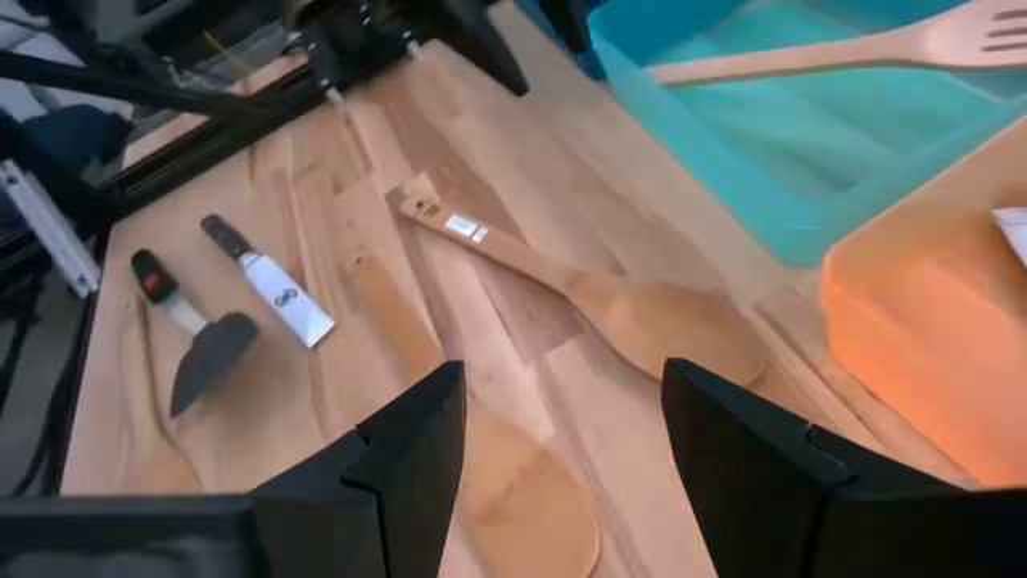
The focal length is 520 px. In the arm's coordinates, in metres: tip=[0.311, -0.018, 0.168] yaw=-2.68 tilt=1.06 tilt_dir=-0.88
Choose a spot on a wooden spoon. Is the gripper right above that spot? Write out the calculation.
Wooden spoon: at (525, 506)
Spot straight below the gripper: (686, 548)
Error right in the image ≈ -0.078 m
Error up in the image ≈ 0.024 m
Image right, in the arm's axes = (cos(yaw), sin(yaw)) = (cos(-2.68), sin(-2.68)) = (-0.895, -0.445)
Image up, in the arm's axes = (-sin(yaw), cos(yaw)) = (0.445, -0.895)
Move = error right × image right + error up × image up = -0.078 × (-0.895, -0.445) + 0.024 × (0.445, -0.895) = (0.080, 0.013) m
Target = tip + move = (0.311, -0.018) + (0.080, 0.013) = (0.391, -0.005) m
Distance to move = √(0.080² + 0.013²) = 0.081 m
Lined up (within 0.02 m)? 0.081 ≥ 0.02, so no
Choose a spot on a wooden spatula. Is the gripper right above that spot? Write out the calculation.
Wooden spatula: at (968, 39)
Spot straight below the gripper: (686, 548)
Error right in the image ≈ 0.190 m
Error up in the image ≈ 0.215 m
Image right, in the arm's axes = (cos(yaw), sin(yaw)) = (cos(-2.68), sin(-2.68)) = (-0.895, -0.445)
Image up, in the arm's axes = (-sin(yaw), cos(yaw)) = (0.445, -0.895)
Move = error right × image right + error up × image up = 0.190 × (-0.895, -0.445) + 0.215 × (0.445, -0.895) = (-0.074, -0.277) m
Target = tip + move = (0.311, -0.018) + (-0.074, -0.277) = (0.237, -0.295) m
Distance to move = √((-0.074)² + (-0.277)²) = 0.287 m
Lined up (within 0.02 m)? 0.287 ≥ 0.02, so no
